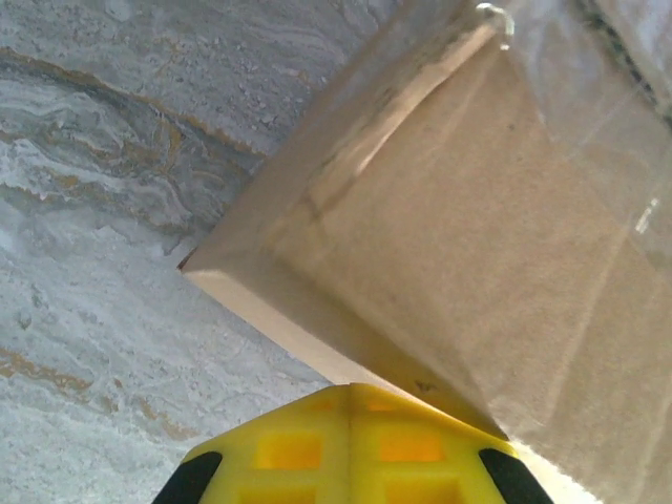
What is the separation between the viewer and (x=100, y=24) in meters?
0.188

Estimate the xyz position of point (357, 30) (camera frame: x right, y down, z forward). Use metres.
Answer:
(0.010, -0.131, 0.241)

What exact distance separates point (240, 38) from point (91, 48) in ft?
0.230

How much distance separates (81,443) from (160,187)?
12.0cm

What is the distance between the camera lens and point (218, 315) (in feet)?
0.675

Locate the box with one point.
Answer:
[473,210]

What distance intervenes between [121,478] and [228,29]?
0.735 ft

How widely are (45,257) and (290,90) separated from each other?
14.3 cm

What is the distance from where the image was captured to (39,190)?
0.582ft

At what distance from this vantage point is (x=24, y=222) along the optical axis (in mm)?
175

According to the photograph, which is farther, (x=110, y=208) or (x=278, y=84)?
(x=278, y=84)

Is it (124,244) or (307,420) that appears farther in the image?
(124,244)

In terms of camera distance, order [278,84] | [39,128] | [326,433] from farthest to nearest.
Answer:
[278,84]
[39,128]
[326,433]

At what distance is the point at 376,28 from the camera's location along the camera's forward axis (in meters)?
0.245

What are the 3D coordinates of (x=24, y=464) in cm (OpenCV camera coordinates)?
(-13.4, 9.0, 17.3)

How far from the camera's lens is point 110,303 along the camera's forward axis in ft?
0.613

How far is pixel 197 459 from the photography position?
0.202 feet

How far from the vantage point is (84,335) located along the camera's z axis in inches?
7.18
